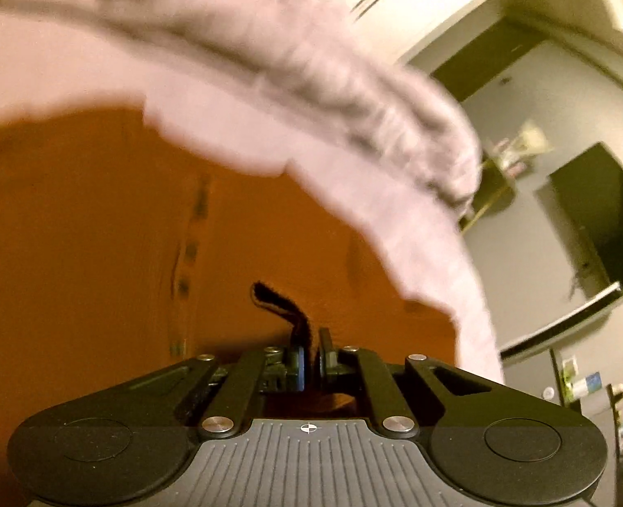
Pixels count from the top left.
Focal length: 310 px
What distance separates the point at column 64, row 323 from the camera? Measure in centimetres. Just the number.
11.8

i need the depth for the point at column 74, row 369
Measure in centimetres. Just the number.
11.1

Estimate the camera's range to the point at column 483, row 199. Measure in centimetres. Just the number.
200.3

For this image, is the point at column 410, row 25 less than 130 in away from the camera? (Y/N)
Y

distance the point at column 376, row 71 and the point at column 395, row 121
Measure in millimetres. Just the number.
122

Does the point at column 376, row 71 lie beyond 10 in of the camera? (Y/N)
Y

